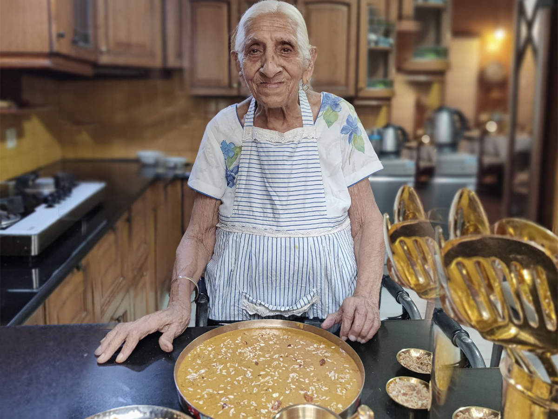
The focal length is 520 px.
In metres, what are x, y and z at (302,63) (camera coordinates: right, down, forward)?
(0.05, -0.30, 1.07)

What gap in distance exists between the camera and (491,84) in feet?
9.41

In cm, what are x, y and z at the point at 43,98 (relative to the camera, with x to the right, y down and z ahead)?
(-129, -61, 287)

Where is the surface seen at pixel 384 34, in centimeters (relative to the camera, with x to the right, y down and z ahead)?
(37, -61, 181)

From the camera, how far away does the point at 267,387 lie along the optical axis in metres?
0.68

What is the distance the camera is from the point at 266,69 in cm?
103

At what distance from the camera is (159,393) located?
680 millimetres

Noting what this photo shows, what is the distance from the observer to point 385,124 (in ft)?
5.89

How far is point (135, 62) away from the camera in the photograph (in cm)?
275

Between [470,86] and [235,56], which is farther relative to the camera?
[470,86]

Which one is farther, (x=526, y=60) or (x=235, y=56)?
(x=526, y=60)

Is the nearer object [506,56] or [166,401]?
[166,401]

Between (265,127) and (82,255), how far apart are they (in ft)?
2.13

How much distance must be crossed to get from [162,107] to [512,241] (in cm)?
285

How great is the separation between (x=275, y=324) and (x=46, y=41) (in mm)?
1562

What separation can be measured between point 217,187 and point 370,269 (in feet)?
1.23

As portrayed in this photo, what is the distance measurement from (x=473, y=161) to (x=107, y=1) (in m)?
2.09

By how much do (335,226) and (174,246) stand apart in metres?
0.48

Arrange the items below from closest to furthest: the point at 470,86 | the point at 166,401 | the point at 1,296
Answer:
the point at 166,401
the point at 1,296
the point at 470,86

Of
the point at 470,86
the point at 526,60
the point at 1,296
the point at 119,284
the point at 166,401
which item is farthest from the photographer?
the point at 526,60

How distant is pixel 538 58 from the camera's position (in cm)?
330

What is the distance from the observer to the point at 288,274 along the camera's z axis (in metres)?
1.13

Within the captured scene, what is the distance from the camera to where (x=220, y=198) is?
1.16m
